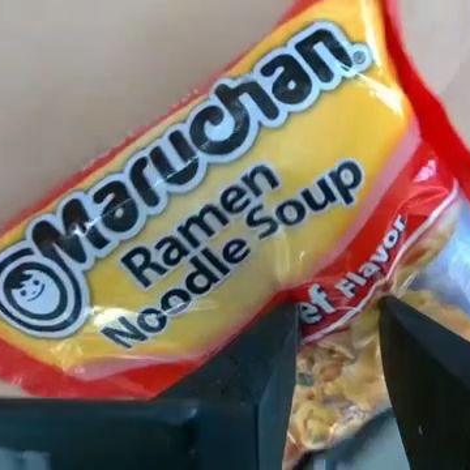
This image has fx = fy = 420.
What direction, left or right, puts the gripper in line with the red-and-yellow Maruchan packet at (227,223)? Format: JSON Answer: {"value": "left"}
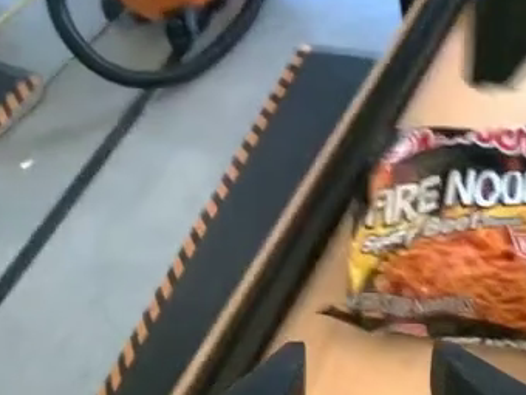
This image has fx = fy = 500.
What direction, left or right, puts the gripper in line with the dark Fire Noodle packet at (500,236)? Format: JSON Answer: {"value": "right"}
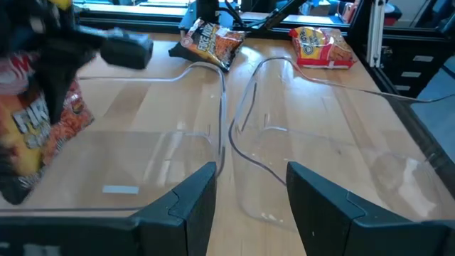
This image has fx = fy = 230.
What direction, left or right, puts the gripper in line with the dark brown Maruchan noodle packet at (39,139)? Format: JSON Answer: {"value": "left"}
